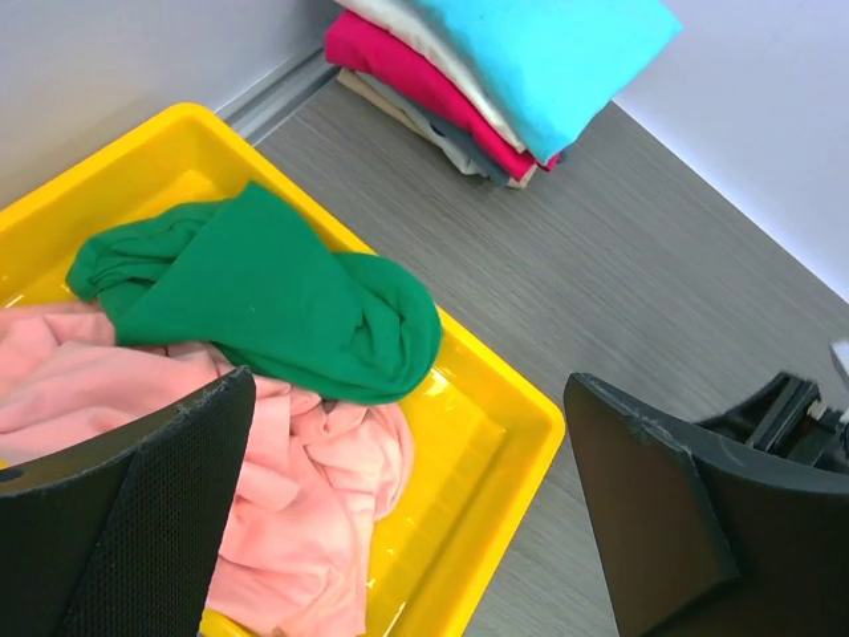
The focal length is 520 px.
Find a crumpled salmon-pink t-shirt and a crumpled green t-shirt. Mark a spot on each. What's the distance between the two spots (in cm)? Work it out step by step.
Crumpled salmon-pink t-shirt: pixel (311, 511), depth ~ 31.6 cm
Crumpled green t-shirt: pixel (279, 299), depth ~ 33.7 cm
Gap in the image plane ~ 13.3 cm
Depth gap = 33.7 - 31.6 = 2.1 cm
Straight-line distance = sqrt(gap in the image plane**2 + depth gap**2) = sqrt(13.3**2 + 2.1**2) = 13.5 cm
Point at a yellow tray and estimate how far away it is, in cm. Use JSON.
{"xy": [531, 418], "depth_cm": 40.0}
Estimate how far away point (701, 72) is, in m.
0.604
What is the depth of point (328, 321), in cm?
34.2
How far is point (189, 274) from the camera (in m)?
0.325
